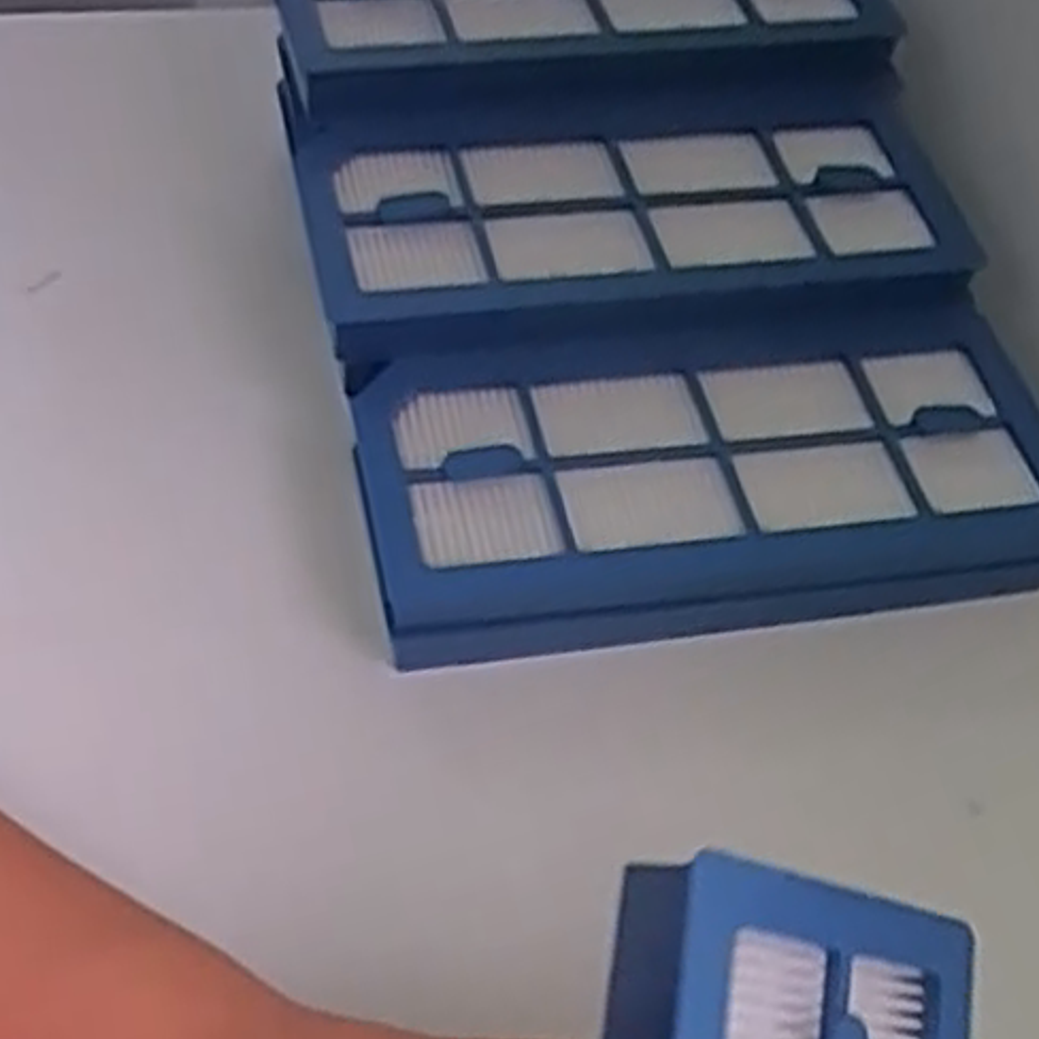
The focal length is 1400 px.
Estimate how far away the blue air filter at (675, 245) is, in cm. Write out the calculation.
Edges: (310, 254), (926, 156)
Real size ≈ 19.3 cm
Size in the image = √((926 − 310)² + (254 − 156)²) = 624 px
Depth = focal length × real size / size in the image = 1400 × 19.3 / 624 = 43.3 cm
